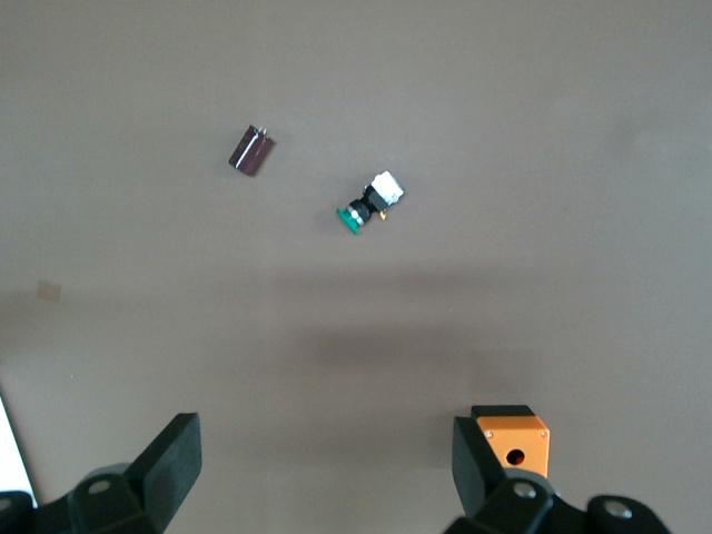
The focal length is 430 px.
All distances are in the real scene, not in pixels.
Euclidean pixel (150,114)–pixel (56,218)	17.8 cm
camera depth of pixel (56,218)	53.1 cm
estimated 3D distance, pixel (353,408) to pixel (418,244)	23.2 cm
range to pixel (208,148)	51.6 cm
